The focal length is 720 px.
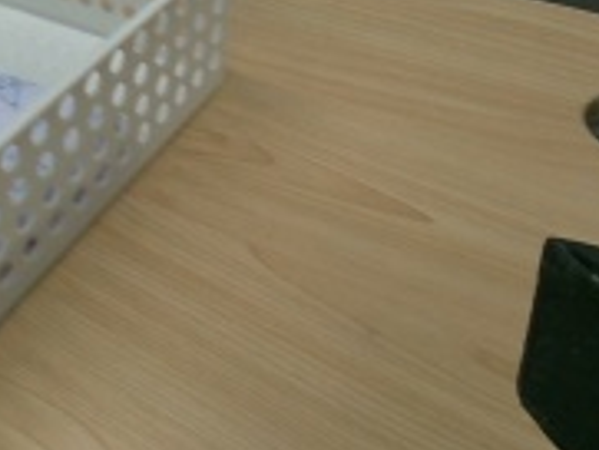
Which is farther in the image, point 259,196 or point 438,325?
point 259,196

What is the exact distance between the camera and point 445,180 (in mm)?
326

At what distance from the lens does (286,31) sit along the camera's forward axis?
15.54 inches

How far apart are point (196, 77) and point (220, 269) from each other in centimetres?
9.5

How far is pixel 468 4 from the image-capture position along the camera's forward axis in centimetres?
42.2

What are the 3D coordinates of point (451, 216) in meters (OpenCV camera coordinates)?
(0.060, -0.003, 0.312)

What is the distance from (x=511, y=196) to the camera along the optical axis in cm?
32.2

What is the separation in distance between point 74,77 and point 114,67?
0.024 m

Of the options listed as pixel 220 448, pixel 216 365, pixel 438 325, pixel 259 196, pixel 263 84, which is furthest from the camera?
pixel 263 84

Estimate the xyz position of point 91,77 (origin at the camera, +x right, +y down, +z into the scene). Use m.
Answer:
(-0.071, -0.051, 0.239)

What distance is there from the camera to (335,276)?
286mm

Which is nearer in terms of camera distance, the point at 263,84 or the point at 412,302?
the point at 412,302

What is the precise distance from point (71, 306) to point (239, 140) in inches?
4.53

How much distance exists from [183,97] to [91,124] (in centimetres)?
7.0

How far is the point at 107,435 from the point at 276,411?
5.7 cm

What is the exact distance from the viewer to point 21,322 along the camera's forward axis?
0.257m

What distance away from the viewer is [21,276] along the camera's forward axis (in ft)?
0.825

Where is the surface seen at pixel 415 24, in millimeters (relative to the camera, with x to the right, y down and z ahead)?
(60, -108, 406)

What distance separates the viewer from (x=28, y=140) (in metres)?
0.222

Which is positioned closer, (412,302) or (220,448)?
(220,448)

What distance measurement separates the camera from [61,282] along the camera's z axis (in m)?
0.271

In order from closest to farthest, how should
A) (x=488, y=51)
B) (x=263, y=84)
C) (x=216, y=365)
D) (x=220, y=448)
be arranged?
(x=220, y=448)
(x=216, y=365)
(x=263, y=84)
(x=488, y=51)

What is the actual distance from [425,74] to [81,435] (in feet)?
0.802
